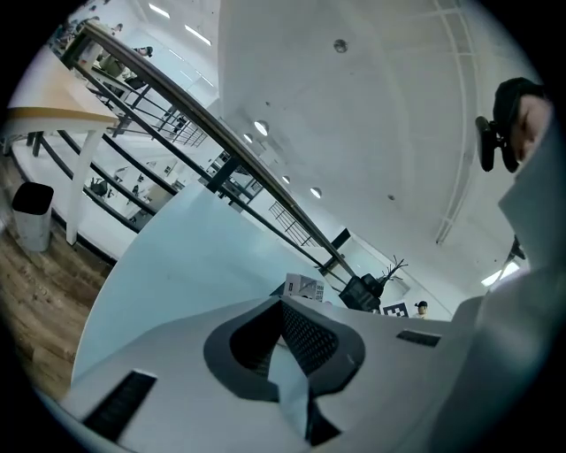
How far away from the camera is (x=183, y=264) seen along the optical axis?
0.186m

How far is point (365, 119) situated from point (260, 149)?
4883mm

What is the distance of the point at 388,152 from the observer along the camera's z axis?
2.271 meters

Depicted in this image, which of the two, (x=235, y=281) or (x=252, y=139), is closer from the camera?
(x=235, y=281)

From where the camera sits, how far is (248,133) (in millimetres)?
5301

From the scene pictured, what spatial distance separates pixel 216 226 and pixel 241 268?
0.506 ft

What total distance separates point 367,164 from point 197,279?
394.6 centimetres

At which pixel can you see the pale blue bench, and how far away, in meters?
[194,256], 0.219 meters

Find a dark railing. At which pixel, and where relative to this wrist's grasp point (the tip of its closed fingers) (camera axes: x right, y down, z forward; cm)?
[178,123], offset (-354.7, -351.5, 301.2)

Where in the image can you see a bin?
(34, 215)

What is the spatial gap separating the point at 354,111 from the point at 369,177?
1744mm

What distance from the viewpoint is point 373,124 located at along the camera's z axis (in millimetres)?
2047

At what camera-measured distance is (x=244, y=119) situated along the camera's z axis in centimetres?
454.1

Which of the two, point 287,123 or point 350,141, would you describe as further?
point 287,123

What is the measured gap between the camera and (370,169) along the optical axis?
9.707 ft

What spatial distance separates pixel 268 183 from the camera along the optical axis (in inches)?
29.59

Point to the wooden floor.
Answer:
[35, 300]

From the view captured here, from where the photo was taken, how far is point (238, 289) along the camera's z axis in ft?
0.816

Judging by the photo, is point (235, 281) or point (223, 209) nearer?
point (235, 281)

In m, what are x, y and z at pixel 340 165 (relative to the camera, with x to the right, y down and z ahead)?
(1.699, -1.840, 3.641)

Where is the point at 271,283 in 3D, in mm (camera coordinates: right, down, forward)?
(-37, 170, 376)
